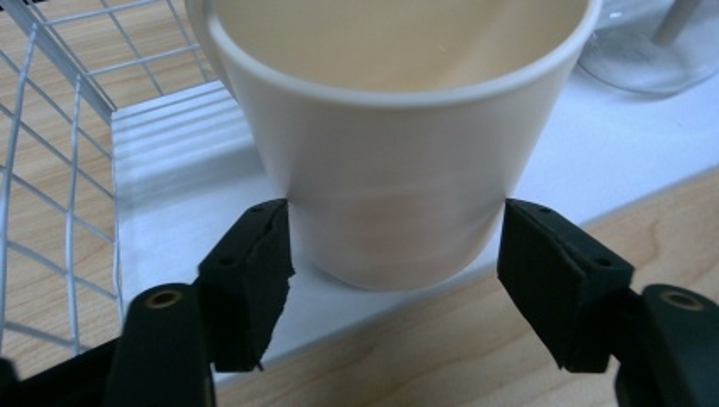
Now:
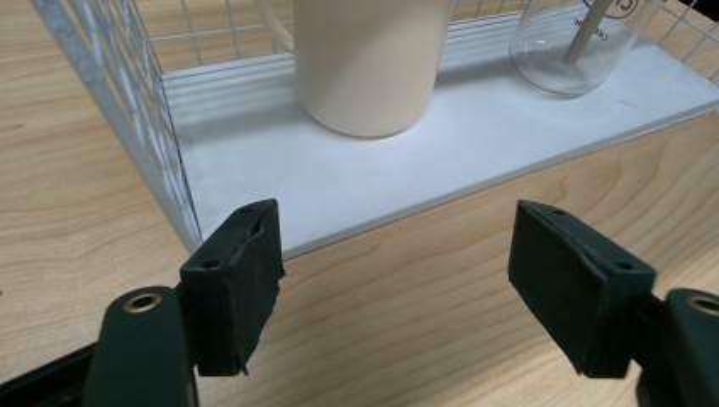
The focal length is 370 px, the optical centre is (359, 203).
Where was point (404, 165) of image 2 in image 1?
hidden
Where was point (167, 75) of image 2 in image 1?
[117, 113]
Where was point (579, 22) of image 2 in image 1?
out of view
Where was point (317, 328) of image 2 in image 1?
out of view
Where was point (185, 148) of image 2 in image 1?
[124, 216]
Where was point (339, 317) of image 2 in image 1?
out of view
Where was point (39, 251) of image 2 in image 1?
out of view
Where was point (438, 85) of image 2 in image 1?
hidden
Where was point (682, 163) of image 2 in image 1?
out of view
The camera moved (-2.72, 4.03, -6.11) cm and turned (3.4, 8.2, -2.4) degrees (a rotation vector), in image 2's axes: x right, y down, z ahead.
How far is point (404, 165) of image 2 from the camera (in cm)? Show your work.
Same point in image 1: hidden, so can't triangulate
Depth ≈ 21.1 cm
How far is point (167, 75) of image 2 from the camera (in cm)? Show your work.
Same point in image 1: (117, 113)
Lens distortion: small
Without the rotation = (117, 113) rotated by (-3.4, -8.2, 2.4) degrees = (42, 115)
Parallax in x = 42 − 167 = -125 px
Pixels from centre = 42 − 359 = -317 px
Depth = (focal length × move right − pixels from centre × move ahead) ÷ parallax = (370 × (-2.72) − (-317) × (-6.11)) ÷ (-125) = (-1006.4 − 1936.87) ÷ (-125) = -2943.27 ÷ (-125) = 23.5 cm
